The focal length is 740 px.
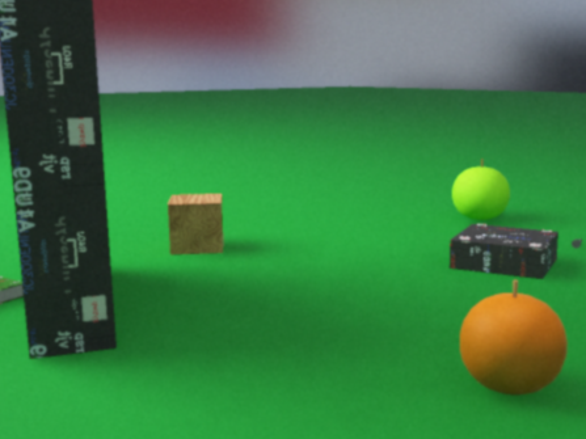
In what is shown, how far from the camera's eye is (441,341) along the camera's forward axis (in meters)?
0.52

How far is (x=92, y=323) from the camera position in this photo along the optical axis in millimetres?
510

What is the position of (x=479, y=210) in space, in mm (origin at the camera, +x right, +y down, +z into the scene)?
(228, -11, 886)

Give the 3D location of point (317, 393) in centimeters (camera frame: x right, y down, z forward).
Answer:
(1.5, 10.4, 43.9)

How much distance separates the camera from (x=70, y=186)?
0.49 meters

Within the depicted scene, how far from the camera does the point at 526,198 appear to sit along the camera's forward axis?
105.7 centimetres

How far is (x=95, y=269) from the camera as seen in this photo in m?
0.50

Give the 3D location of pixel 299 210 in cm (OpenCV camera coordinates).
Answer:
(1.0, -1.2, 99.4)

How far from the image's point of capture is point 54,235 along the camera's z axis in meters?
0.49

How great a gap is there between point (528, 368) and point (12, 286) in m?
0.43

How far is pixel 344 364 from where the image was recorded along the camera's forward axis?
1.573ft

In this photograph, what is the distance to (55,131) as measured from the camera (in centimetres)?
48.0

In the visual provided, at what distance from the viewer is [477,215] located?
893mm
